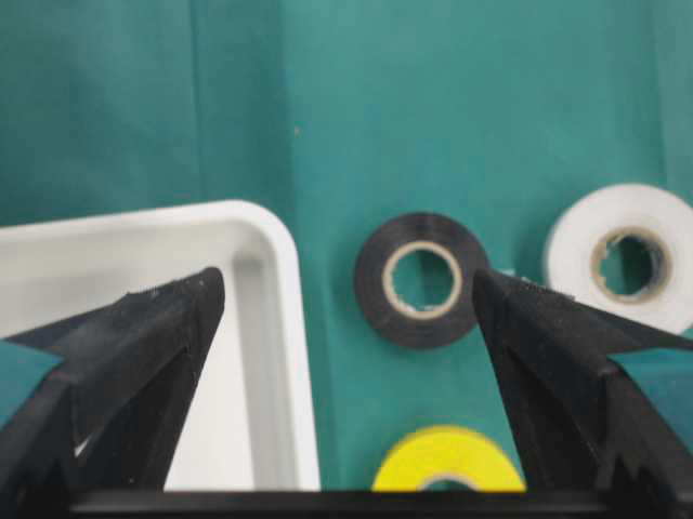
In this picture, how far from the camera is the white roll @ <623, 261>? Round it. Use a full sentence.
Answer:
The distance between the lens and the white roll @ <623, 261> is 0.34 metres.
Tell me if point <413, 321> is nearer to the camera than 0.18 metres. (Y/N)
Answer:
N
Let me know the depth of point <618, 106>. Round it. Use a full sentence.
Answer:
As far as I can tell, point <618, 106> is 0.34 metres from the camera.
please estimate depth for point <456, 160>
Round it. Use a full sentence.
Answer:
From the lens, point <456, 160> is about 0.35 metres away.
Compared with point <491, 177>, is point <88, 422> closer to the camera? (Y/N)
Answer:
Y
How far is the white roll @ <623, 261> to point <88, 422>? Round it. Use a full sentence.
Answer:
The straight-line distance between the white roll @ <623, 261> and point <88, 422> is 0.31 metres.
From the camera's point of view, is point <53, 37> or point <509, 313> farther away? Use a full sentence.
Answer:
Between point <509, 313> and point <53, 37>, the more distant from the lens is point <53, 37>.
